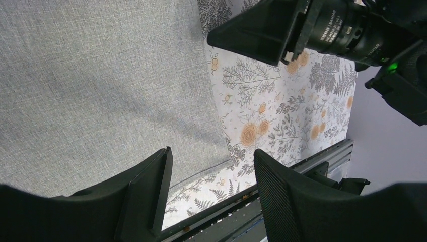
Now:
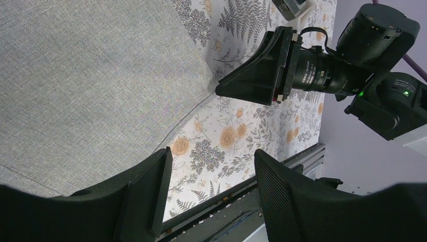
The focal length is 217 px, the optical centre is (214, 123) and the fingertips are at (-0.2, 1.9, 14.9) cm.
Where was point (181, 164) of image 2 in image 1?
[198, 163]
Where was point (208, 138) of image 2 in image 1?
[227, 136]
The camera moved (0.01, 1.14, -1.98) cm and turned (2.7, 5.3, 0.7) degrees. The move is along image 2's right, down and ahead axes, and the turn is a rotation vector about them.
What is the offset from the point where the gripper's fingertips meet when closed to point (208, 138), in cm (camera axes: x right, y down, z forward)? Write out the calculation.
Match in image 1: (227, 136)
Lens distortion: small
Corrected for the turn = (227, 136) rotated by (-2.7, -5.3, -0.7) degrees = (207, 146)
Disparity in y = 146 - 138 = 8 px, too small to triangulate
Estimated depth ~ 36.6 cm
Right of the camera = (x - centre x) * depth / focal length = (208 - 214) * 36.6 / 217 = -1.0 cm
Down from the camera = (y - centre y) * depth / focal length = (138 - 123) * 36.6 / 217 = 2.5 cm
Offset = (right, down, depth) - fingertips = (-1.0, 2.5, 36.6) - (-0.2, 1.9, 14.9) = (-0.8, 0.6, 21.7) cm
Would closing now pinch that exact spot? no
